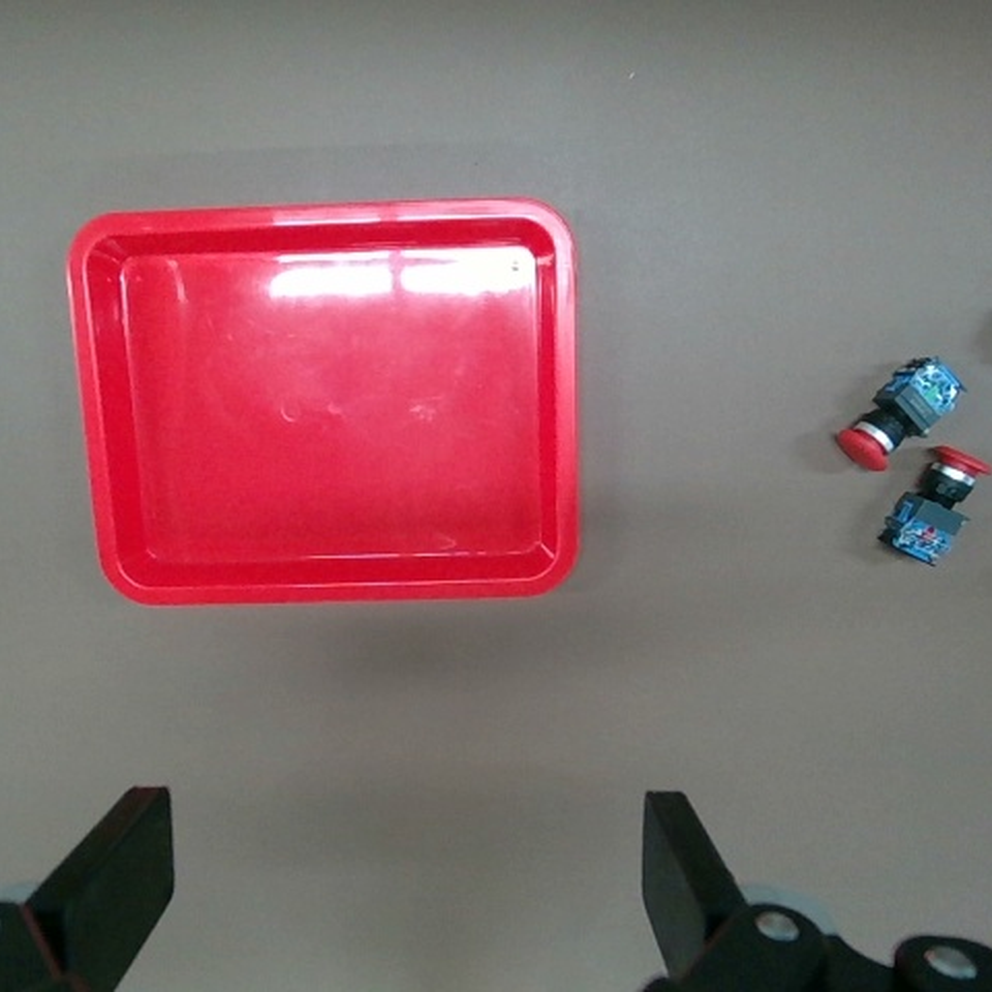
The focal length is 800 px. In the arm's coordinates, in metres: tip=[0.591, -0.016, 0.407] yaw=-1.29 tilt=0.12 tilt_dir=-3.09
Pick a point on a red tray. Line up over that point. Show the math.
Red tray: at (327, 399)
Where the gripper would land: (461, 475)
Offset right in the image ≈ -0.092 m
Offset up in the image ≈ 0.055 m
Image right, in the arm's axes = (cos(yaw), sin(yaw)) = (cos(-1.29), sin(-1.29)) = (0.277, -0.961)
Image up, in the arm's axes = (-sin(yaw), cos(yaw)) = (0.961, 0.277)
Move = offset right · image right + offset up · image up = -0.092 · (0.277, -0.961) + 0.055 · (0.961, 0.277) = (0.027, 0.104) m
Goal = tip + move = (0.591, -0.016) + (0.027, 0.104) = (0.618, 0.088) m
Distance to move = √(0.027² + 0.104²) = 0.107 m
Lined up to begin with (within 0.02 m)? 0.107 ≥ 0.02, so no
